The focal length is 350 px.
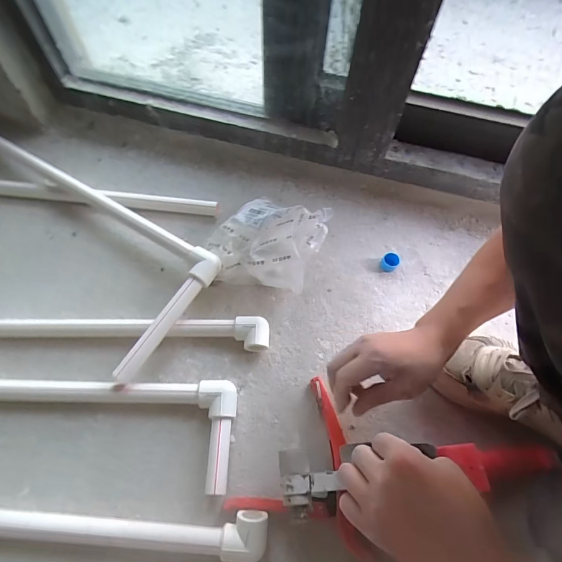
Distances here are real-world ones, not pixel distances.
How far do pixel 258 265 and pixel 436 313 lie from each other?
0.803 feet

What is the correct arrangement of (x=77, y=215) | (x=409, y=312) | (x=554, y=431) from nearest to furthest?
(x=554, y=431)
(x=409, y=312)
(x=77, y=215)

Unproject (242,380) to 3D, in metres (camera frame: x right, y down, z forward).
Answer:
(-0.056, 0.145, 0.512)

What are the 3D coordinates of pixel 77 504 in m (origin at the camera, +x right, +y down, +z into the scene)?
(-0.254, 0.278, 0.439)

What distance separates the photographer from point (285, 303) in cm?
56.7

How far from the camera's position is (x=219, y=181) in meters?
0.679

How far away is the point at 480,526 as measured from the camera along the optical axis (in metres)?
0.261

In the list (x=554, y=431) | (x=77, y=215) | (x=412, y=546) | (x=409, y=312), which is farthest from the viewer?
(x=77, y=215)

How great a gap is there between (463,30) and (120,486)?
2.511 feet

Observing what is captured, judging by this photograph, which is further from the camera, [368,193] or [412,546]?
[368,193]

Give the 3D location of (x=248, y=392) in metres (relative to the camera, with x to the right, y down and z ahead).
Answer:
(-0.047, 0.160, 0.504)

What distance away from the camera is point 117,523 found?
1.353ft

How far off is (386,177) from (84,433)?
2.087ft

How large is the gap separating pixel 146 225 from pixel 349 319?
0.363 meters

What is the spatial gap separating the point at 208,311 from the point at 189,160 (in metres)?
0.350

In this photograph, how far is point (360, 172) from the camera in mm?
659

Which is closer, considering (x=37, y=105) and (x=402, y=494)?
(x=402, y=494)

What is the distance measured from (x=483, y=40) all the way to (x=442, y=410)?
0.524 meters

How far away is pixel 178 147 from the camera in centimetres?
71.6

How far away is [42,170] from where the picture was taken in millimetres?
635

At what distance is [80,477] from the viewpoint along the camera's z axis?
453 millimetres

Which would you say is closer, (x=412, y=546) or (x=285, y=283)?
(x=412, y=546)

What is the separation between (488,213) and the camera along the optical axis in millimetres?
644
